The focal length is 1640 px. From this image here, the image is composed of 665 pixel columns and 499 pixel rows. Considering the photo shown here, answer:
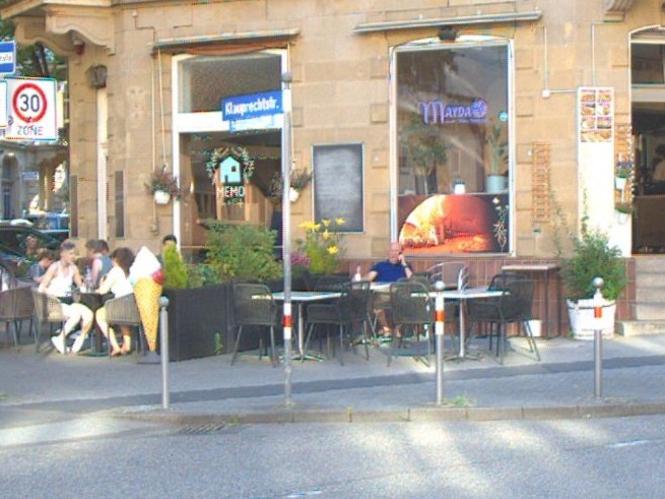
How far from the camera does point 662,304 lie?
69.8 feet

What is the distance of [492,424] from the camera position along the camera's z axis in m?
13.7

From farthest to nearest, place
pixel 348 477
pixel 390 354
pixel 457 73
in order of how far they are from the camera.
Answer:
pixel 457 73
pixel 390 354
pixel 348 477

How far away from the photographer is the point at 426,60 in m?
24.3

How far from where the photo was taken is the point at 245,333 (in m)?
19.1

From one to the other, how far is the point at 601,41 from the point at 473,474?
11.6m

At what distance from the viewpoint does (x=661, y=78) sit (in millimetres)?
27024

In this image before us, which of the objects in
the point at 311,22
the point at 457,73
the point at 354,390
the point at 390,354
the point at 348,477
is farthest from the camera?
the point at 457,73

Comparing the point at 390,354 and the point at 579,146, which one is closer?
the point at 390,354

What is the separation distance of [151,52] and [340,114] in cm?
325

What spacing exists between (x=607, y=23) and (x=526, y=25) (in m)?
1.06

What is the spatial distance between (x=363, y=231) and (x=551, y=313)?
2.99 m

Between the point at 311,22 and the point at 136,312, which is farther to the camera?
the point at 311,22

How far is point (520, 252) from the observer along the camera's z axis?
21.8 meters

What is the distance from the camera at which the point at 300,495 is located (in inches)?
392

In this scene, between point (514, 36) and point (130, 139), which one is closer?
point (514, 36)

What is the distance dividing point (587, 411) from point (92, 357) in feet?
24.1

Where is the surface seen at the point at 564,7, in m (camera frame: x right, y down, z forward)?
(3.04, -3.02, 21.49)

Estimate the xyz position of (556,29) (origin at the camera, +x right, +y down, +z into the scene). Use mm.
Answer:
(2950, -2740, 21550)

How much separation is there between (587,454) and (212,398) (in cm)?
493

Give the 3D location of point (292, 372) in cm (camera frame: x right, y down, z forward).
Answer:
(-43, 126, 1768)

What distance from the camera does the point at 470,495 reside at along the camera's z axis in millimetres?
9803

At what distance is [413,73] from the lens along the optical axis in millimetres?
24441
